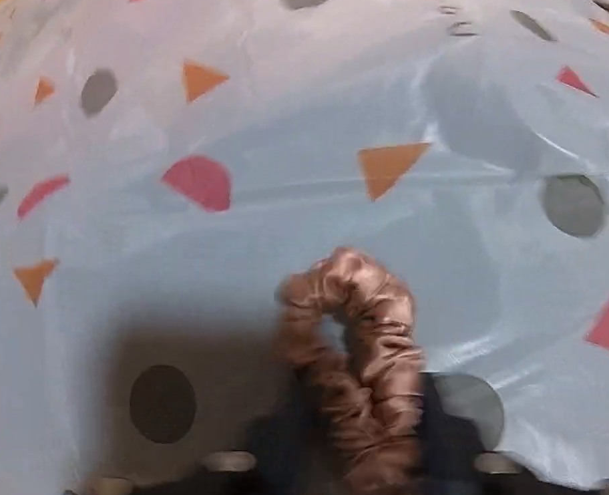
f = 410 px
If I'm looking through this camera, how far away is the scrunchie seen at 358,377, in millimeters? roughly 106 mm
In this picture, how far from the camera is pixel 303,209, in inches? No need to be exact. roughly 6 in
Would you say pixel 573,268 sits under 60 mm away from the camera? nope
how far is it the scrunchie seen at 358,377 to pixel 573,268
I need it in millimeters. roughly 93 mm
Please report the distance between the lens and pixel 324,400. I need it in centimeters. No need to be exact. roughly 10 cm
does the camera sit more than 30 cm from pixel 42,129 nope
